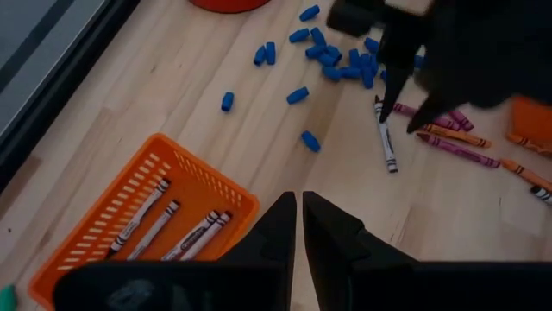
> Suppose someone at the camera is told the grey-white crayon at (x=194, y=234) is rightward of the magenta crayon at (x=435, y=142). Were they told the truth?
No.
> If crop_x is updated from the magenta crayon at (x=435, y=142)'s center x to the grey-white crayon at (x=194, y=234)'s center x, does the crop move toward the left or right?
Left.
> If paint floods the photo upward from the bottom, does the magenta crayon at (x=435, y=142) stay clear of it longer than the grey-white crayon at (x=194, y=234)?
Yes.
